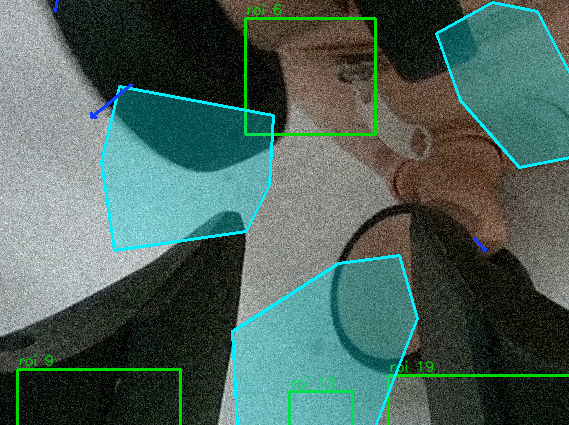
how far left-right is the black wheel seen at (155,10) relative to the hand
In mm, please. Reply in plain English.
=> About 20 mm left.
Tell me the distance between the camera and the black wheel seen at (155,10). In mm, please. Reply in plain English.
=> About 82 mm.
